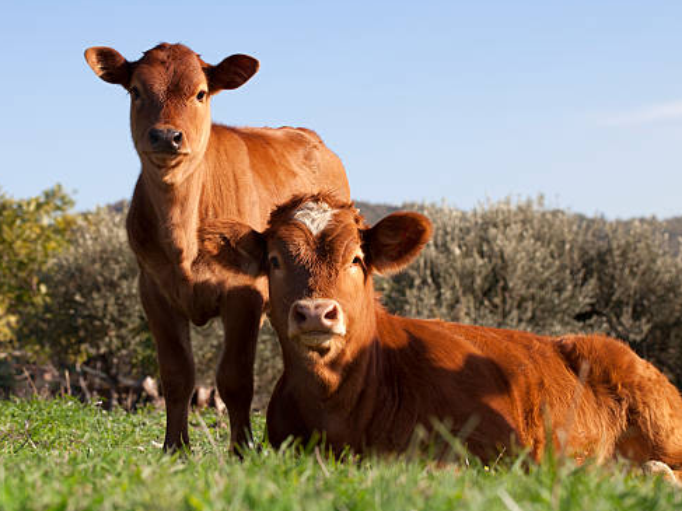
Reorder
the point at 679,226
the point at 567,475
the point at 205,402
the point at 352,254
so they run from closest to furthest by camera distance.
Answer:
the point at 567,475, the point at 352,254, the point at 205,402, the point at 679,226

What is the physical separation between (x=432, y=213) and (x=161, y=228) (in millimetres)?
20433

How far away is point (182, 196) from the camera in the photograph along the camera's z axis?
700cm

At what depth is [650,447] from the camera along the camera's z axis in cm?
667

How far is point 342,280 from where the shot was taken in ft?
18.2

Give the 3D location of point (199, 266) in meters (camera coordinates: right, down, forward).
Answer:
(-1.11, 0.09, 6.58)

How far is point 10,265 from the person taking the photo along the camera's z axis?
31603 mm

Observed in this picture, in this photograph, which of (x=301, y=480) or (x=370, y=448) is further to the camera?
(x=370, y=448)

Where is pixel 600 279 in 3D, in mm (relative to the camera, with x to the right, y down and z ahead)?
(7607, 699, 24570)

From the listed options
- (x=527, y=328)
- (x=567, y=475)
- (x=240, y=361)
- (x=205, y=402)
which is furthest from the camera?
(x=527, y=328)

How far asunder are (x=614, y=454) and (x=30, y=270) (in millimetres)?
28037

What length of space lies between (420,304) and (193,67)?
1549 centimetres

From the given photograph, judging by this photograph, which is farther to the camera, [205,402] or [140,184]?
[205,402]

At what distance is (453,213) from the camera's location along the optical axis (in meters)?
25.6

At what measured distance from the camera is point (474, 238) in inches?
937

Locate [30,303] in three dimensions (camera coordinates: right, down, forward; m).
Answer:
(-11.28, 1.73, 30.36)

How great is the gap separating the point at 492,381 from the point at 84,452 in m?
2.96

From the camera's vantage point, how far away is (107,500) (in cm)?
272

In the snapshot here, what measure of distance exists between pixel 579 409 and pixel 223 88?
13.5 feet

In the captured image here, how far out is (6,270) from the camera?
31572 millimetres

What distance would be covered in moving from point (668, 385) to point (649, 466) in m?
1.12

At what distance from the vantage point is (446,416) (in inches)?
229

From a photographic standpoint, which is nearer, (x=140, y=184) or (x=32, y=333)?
(x=140, y=184)
